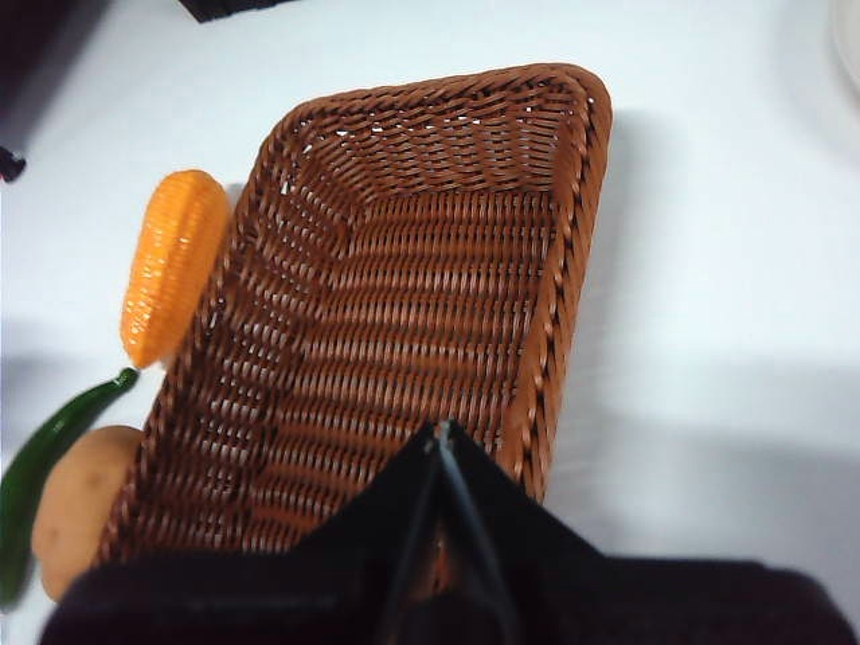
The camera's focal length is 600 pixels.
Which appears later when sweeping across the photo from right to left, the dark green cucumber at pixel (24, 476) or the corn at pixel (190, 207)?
The dark green cucumber
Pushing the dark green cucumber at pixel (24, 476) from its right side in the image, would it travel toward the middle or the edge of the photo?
The edge
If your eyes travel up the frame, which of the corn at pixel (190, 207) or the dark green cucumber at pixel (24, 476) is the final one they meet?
The corn
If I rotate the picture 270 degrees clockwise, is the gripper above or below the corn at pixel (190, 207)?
Above
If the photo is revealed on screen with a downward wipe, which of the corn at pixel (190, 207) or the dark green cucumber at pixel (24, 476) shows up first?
The corn
